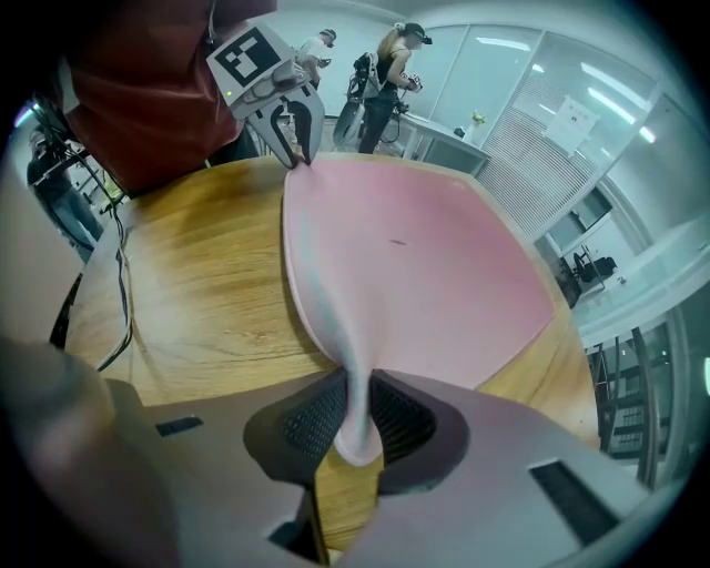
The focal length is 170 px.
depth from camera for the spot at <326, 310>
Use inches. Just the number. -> 5.8
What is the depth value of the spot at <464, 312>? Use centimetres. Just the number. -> 17.5
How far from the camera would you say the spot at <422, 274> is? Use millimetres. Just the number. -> 189
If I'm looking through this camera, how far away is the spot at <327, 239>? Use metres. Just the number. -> 0.180
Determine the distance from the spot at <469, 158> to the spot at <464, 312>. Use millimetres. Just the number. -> 2435
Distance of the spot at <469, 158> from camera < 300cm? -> yes
